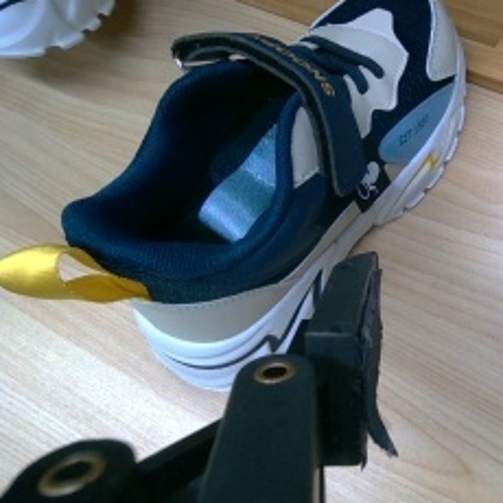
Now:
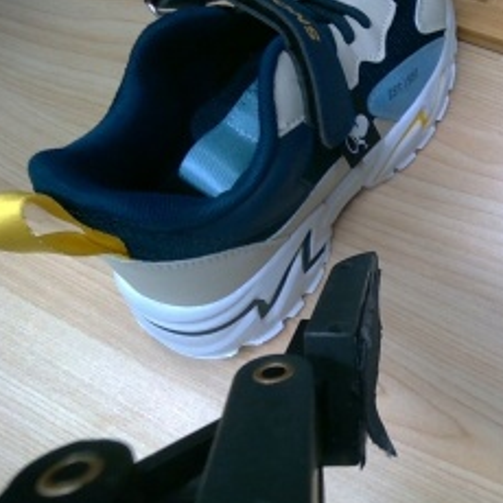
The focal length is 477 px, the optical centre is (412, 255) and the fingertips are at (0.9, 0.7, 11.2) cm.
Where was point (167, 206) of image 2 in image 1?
[188, 255]
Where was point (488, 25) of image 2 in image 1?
[497, 69]
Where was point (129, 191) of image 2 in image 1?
[152, 241]
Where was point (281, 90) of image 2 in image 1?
[297, 142]
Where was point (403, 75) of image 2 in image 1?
[414, 121]
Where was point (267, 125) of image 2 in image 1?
[284, 177]
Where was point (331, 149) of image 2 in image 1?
[343, 197]
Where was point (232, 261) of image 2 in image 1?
[247, 301]
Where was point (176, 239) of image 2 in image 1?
[195, 285]
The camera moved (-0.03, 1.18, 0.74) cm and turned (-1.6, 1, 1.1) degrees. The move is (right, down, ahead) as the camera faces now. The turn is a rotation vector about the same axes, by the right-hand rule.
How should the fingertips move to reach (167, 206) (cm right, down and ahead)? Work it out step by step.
Same point in image 1: (188, 255)
Lens distortion: small
Without the rotation = (188, 255) rotated by (1.6, -1, -1.1) degrees = (178, 246)
Disparity in y = 246 - 206 = 40 px
Pixels from centre = 246 - 255 = -9 px
Depth = (focal length · move down - pixels from centre · move ahead) / disparity = (477 · 1.18 - (-9) · 0.74) / 40 = (562.86 - (-6.66)) / 40 = 569.52 / 40 = 14.2 cm
Right of the camera = (x - centre x) · depth / focal length = (167 - 412) · 14.2 / 477 = -7.3 cm
Down from the camera = (y - centre y) · depth / focal length = (206 - 255) · 14.2 / 477 = -1.5 cm
Offset = (right, down, depth) - fingertips = (-7.3, -1.5, 14.2) - (0.9, 0.7, 11.2) = (-8.2, -2.2, 3.0) cm
Between the fingers? no
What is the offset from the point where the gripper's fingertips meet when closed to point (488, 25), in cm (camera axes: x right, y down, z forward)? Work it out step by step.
Same point in image 1: (497, 69)
Lens distortion: small
Without the rotation = (497, 69) rotated by (1.6, -1, -1.1) degrees = (486, 53)
Disparity in y = 53 - 25 = 28 px
Pixels from centre = 53 - 255 = -202 px
Depth = (focal length · move down - pixels from centre · move ahead) / disparity = (477 · 1.18 - (-202) · 0.74) / 28 = (562.86 - (-149.48)) / 28 = 712.34 / 28 = 25.4 cm
Right of the camera ≈ 4.1 cm
Down from the camera ≈ -12.4 cm
Offset = (right, down, depth) - fingertips = (4.1, -12.4, 25.4) - (0.9, 0.7, 11.2) = (3.2, -13.1, 14.2) cm
Between the fingers? no
